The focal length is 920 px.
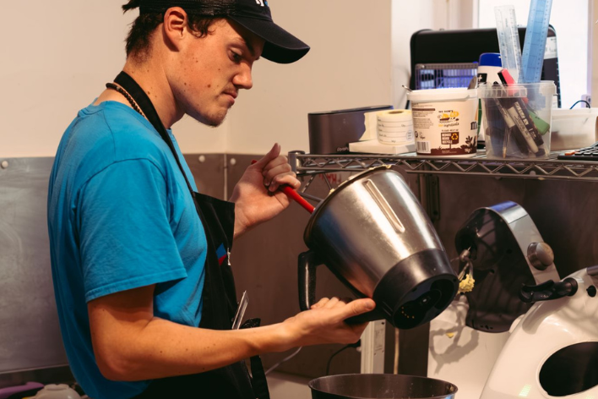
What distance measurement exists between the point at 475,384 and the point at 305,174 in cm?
59

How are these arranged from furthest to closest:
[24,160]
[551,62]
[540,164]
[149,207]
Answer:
[24,160], [551,62], [540,164], [149,207]

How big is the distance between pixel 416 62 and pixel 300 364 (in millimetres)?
892

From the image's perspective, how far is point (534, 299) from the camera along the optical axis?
1730 mm

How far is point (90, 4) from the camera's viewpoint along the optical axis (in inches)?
96.4

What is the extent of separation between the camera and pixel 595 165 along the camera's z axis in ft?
5.04

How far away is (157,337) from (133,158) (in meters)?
0.23

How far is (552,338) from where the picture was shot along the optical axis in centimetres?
171

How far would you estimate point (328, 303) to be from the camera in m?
1.26

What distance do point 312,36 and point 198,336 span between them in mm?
1420

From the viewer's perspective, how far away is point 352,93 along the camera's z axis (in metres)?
2.35

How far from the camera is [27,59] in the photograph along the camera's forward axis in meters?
2.35

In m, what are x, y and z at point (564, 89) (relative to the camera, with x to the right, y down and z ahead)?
(0.63, -0.26, 2.20)

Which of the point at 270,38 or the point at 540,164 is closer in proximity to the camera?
the point at 270,38

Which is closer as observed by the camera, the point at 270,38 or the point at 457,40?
the point at 270,38

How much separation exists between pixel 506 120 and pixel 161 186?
0.78 m

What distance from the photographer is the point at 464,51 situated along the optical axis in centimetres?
214

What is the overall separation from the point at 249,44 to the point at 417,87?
0.93 m

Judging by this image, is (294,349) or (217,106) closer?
(217,106)

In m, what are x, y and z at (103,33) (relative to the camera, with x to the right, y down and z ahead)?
(-0.53, -0.45, 2.48)

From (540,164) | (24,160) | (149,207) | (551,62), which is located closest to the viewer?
(149,207)

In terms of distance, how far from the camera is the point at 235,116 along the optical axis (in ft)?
8.83

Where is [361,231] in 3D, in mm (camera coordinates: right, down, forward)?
(84, 43, 1235)
